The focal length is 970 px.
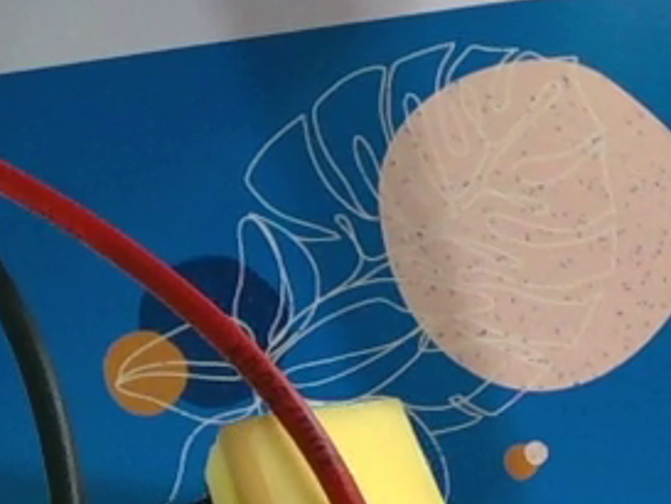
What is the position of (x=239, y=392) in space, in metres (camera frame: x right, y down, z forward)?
(-0.069, 0.102, 0.702)

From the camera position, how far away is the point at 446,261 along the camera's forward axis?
2.299 ft

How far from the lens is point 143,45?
0.710 metres

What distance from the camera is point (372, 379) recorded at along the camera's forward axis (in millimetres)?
700

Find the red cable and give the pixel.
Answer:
(82, 220)

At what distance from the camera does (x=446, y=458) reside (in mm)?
697

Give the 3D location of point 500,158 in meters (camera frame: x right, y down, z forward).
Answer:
(0.120, -0.067, 0.702)

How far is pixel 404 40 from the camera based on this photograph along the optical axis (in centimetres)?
70.5

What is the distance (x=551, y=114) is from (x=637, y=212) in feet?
0.312

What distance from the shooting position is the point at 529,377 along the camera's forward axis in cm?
69.7

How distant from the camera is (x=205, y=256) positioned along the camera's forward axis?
0.705m

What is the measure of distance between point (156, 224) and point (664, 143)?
0.373m

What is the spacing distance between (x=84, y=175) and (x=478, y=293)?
0.972 feet

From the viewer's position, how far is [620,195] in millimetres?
699

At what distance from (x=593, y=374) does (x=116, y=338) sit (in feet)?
1.141
